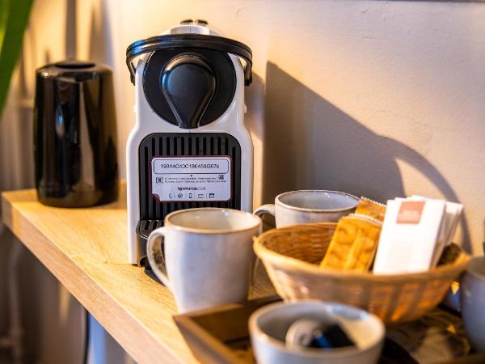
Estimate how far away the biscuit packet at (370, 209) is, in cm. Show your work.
Edges: (357, 204), (385, 213)
Real size: about 3.2 cm
Size in pixels = sqrt((385 - 357)^2 + (213 - 204)^2) = 29 px
Focal length: about 650 px
Distance from the camera = focal length * real size / size in pixels = 650 * 3.2 / 29 = 71.7 cm
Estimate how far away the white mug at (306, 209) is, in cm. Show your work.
Edges: (253, 212), (359, 201)
Real size: about 13.5 cm
Size in pixels = sqrt((359 - 253)^2 + (212 - 201)^2) = 107 px
Distance from the camera = focal length * real size / size in pixels = 650 * 13.5 / 107 = 82.0 cm
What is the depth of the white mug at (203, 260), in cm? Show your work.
Edges: (147, 260), (255, 260)
Real size: about 11.2 cm
Size in pixels = 255 - 147 = 108 px
Distance from the camera = focal length * real size / size in pixels = 650 * 11.2 / 108 = 67.4 cm
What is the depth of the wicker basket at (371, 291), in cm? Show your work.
Edges: (253, 240), (458, 276)
Real size: about 18.1 cm
Size in pixels = sqrt((458 - 253)^2 + (276 - 240)^2) = 208 px
Distance from the camera = focal length * real size / size in pixels = 650 * 18.1 / 208 = 56.6 cm
